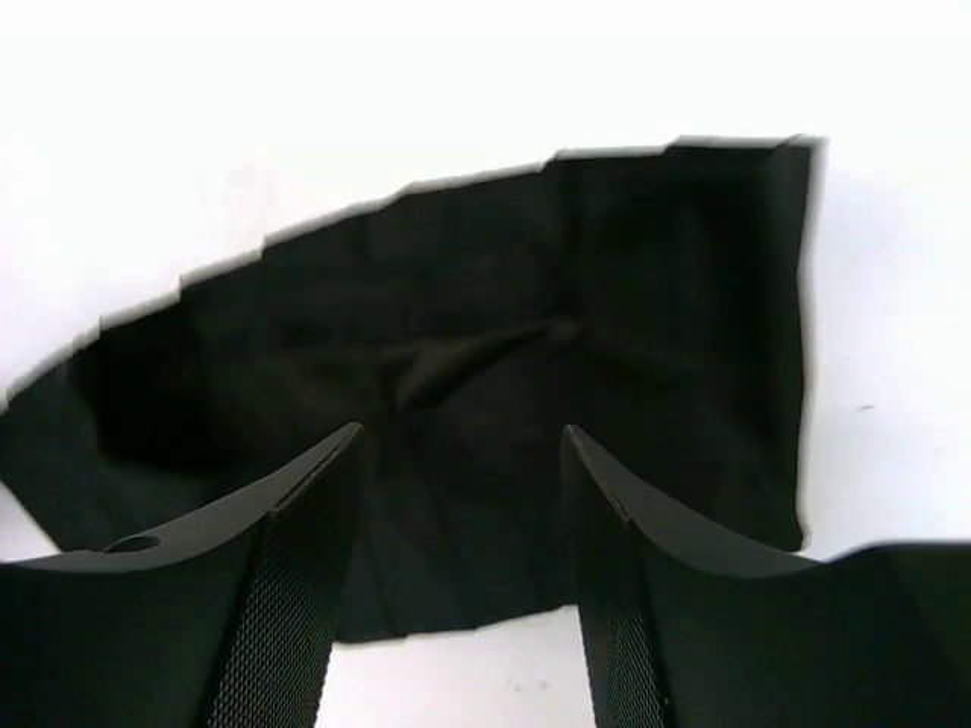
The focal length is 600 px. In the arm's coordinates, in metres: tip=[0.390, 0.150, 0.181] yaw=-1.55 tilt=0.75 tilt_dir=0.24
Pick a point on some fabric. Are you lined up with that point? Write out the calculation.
Fabric: pixel (604, 294)
Where the gripper would land, going straight down: (529, 364)
Error right in the picture ≈ 0.033 m
Error up in the picture ≈ 0.032 m
Picture right, in the arm's axes = (cos(yaw), sin(yaw)) = (cos(-1.55), sin(-1.55)) = (0.021, -1.000)
Picture up, in the arm's axes = (-sin(yaw), cos(yaw)) = (1.000, 0.021)
Move = error right × picture right + error up × picture up = 0.033 × (0.021, -1.000) + 0.032 × (1.000, 0.021) = (0.033, -0.032) m
Goal = tip + move = (0.390, 0.150) + (0.033, -0.032) = (0.423, 0.118) m
Length of the move = √(0.033² + (-0.032)²) = 0.046 m
Lined up (within 0.02 m)? 0.046 ≥ 0.02, so no
